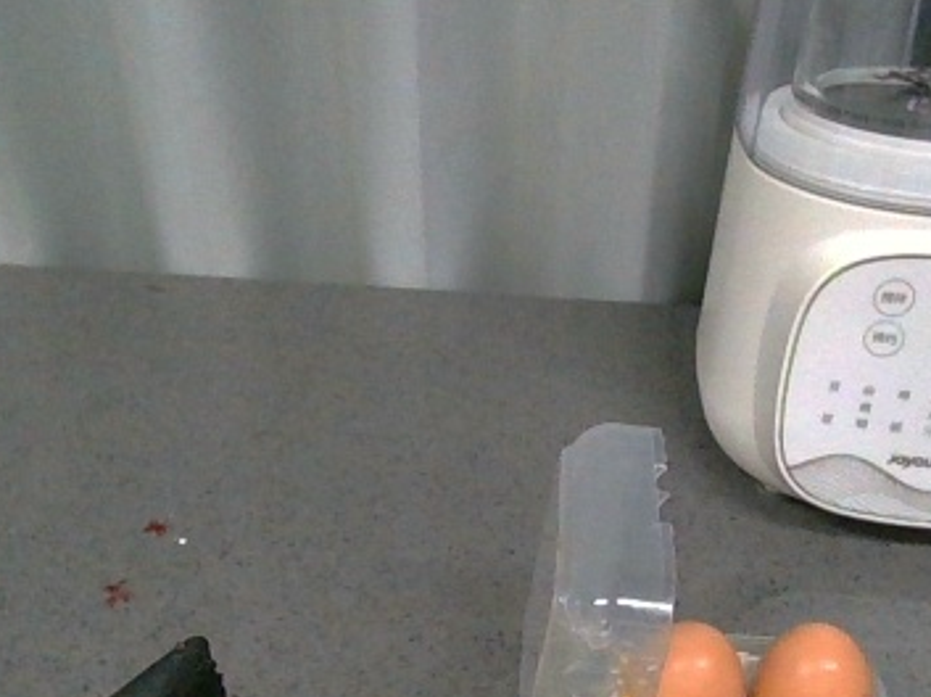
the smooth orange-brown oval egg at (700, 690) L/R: right
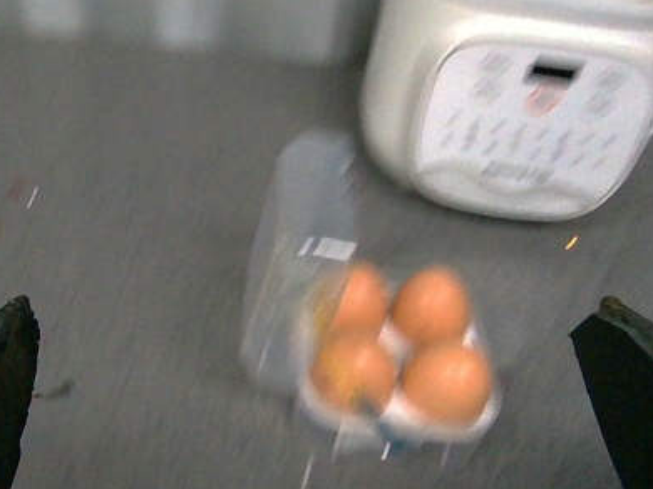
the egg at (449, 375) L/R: right
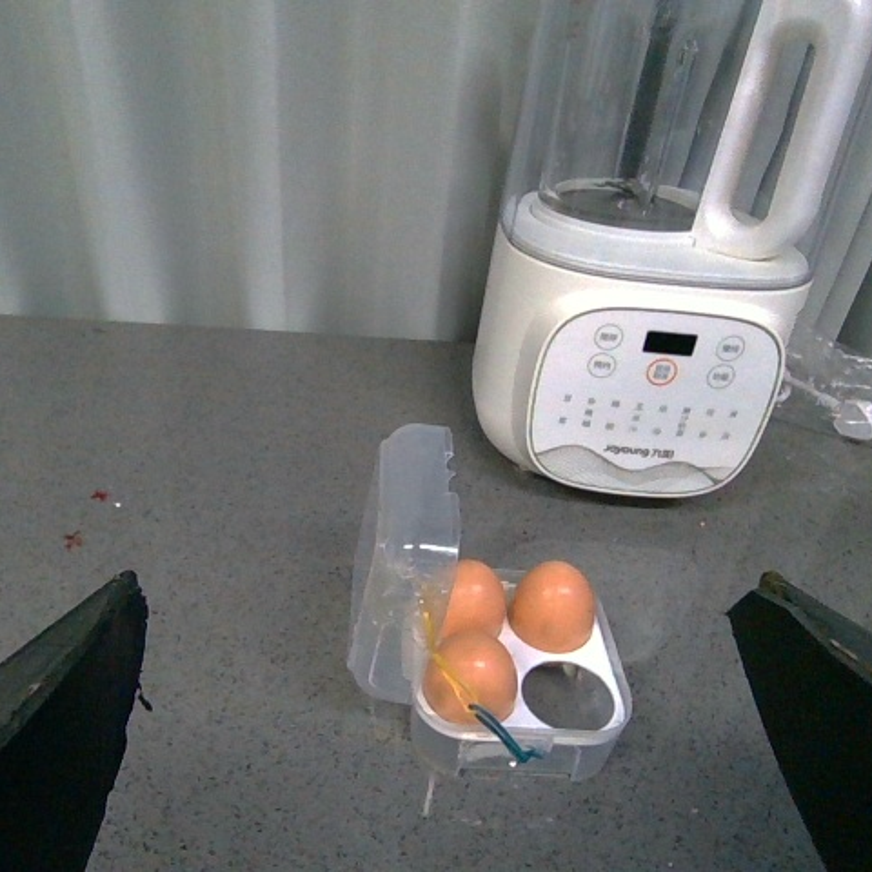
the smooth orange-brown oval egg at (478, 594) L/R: right
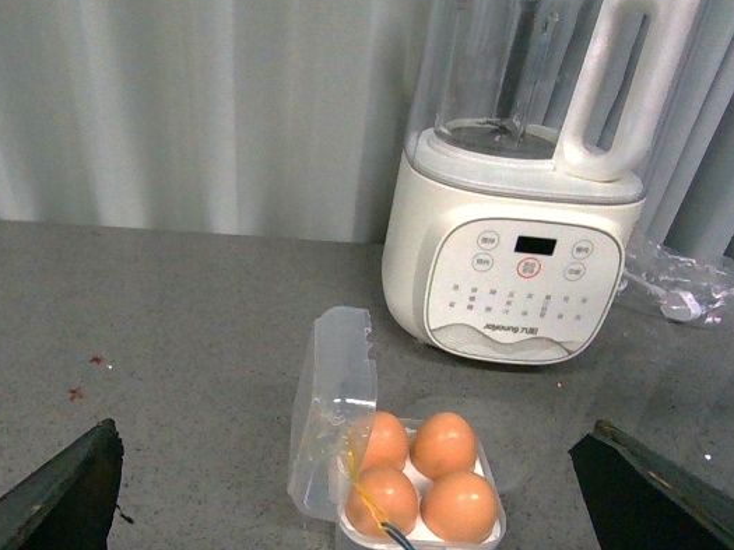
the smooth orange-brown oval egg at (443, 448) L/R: right
